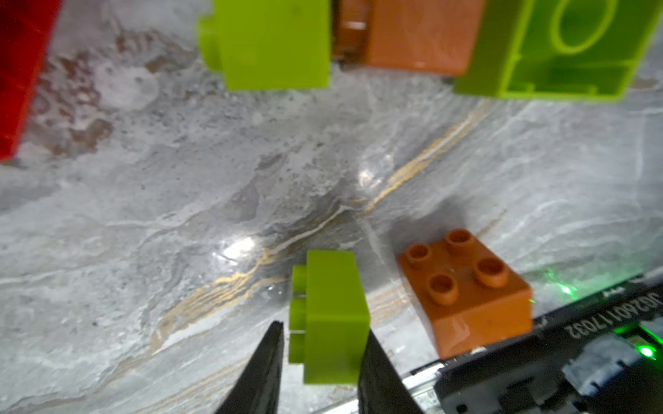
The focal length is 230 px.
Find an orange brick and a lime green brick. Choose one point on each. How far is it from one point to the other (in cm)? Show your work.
Orange brick: pixel (473, 295), depth ≈ 7.4 cm
Lime green brick: pixel (330, 318), depth ≈ 7.1 cm
Offset in the image plane ≈ 4.6 cm
Depth offset = 7.4 − 7.1 = 0.3 cm
Straight-line distance = √(offset in the image plane² + depth offset²) = √(4.6² + 0.3²) = 4.6 cm
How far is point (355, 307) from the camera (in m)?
0.074
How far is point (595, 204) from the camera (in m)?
0.097
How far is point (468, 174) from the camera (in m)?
0.088
